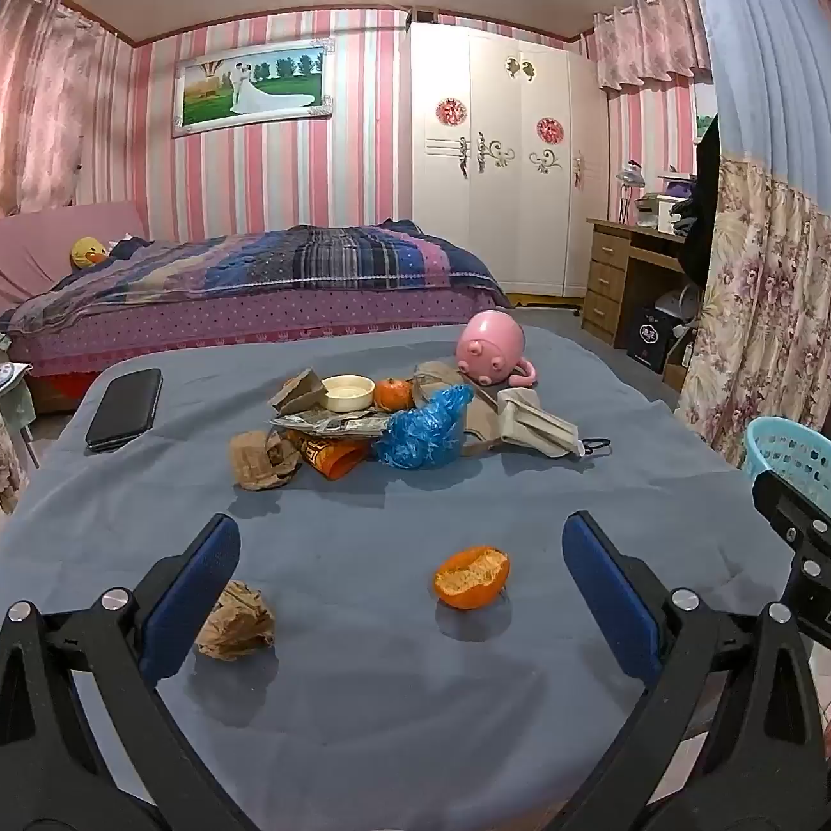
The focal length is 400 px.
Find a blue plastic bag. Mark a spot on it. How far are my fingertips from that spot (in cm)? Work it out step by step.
Where the fingertips would meet: pixel (397, 509), depth: about 13.1 cm
Blue plastic bag: pixel (425, 436), depth: about 30.4 cm
Forward = object depth - fingertip depth = 30.4 - 13.1 = 17.3 cm
Right of the fingertips: about 2.1 cm
Down from the fingertips: about -1.1 cm
Total distance = sqrt(forward^2 + right^2 + down^2) = sqrt(17.3^2 + 2.1^2 + (-1.1)^2) = 17.5 cm
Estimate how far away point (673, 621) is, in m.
0.05
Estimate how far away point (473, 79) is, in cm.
197.7
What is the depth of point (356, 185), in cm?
278.2
